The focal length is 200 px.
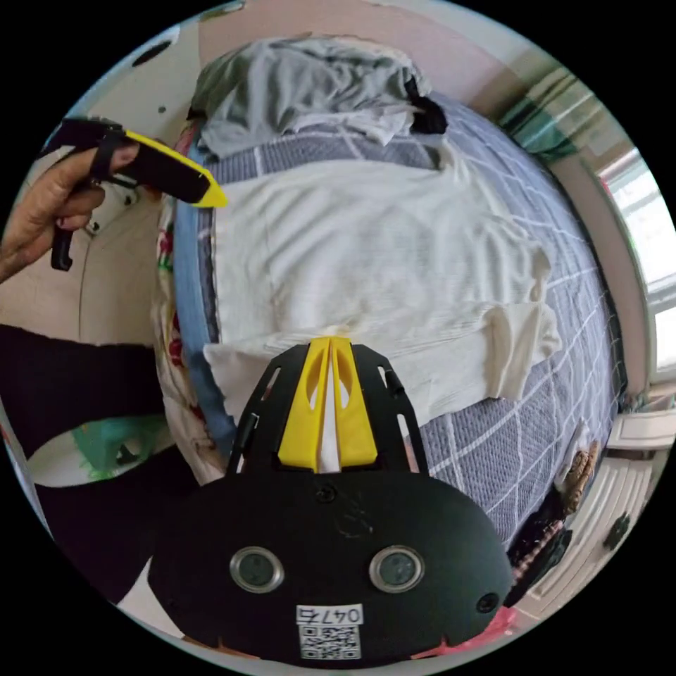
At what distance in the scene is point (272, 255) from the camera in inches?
7.49

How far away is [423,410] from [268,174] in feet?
1.140

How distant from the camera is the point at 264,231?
0.191 meters

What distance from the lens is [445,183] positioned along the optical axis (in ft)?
0.837

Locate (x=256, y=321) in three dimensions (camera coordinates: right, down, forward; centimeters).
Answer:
(-8.2, -1.9, 18.2)

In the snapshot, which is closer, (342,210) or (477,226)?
(342,210)

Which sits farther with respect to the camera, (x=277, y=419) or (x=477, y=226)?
(x=477, y=226)

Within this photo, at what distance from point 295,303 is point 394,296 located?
10.3cm

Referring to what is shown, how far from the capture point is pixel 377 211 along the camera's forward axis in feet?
0.722

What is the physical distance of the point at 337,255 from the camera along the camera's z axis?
0.642 feet

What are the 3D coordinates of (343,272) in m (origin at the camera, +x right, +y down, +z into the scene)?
(0.004, -0.070, 0.195)

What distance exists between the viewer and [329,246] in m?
0.196

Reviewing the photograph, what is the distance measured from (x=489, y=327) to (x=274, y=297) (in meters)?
0.273

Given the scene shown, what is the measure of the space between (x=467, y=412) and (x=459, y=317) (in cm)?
12.9

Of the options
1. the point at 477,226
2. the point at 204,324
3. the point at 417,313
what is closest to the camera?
the point at 204,324

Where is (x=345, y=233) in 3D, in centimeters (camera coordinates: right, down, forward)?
(0.6, -12.2, 20.4)

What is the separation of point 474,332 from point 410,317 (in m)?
0.100

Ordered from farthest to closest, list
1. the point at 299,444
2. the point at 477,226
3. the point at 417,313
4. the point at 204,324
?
the point at 477,226
the point at 417,313
the point at 204,324
the point at 299,444

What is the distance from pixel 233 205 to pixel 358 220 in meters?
0.156

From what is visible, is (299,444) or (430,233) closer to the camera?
(299,444)

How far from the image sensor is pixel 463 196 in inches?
10.31

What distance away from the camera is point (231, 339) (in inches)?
6.88

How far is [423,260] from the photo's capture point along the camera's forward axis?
8.53 inches
